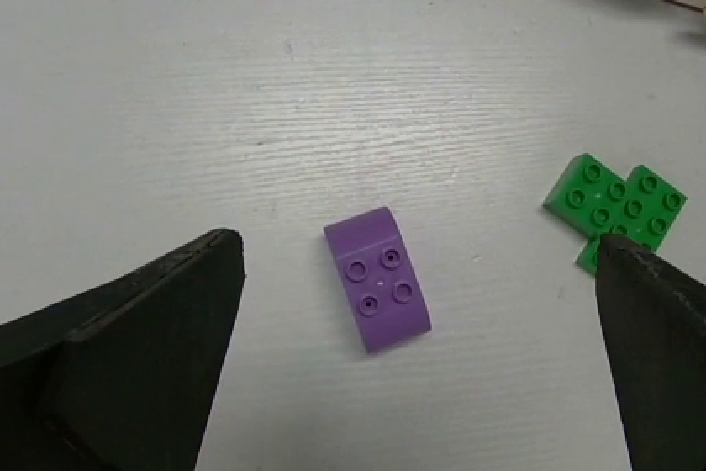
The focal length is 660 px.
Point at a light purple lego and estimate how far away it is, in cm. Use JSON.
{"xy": [368, 248], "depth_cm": 29.3}
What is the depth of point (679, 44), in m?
0.378
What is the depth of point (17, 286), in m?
0.302
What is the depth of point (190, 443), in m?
0.121
